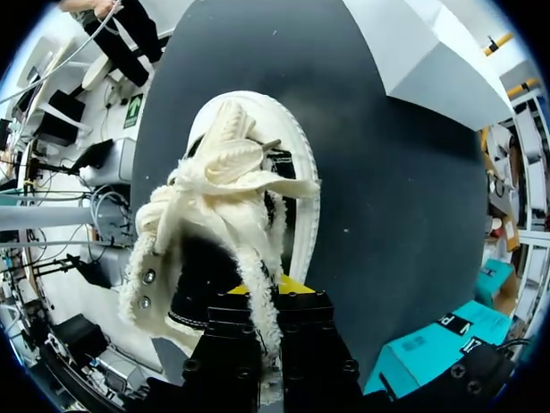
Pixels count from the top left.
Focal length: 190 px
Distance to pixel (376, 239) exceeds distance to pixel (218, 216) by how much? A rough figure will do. 0.12 m
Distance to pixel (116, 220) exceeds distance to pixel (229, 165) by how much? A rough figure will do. 0.62 m
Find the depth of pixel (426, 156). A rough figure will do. 0.21 m
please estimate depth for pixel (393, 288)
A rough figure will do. 0.21 m
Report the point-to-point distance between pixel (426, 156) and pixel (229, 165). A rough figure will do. 0.29 m
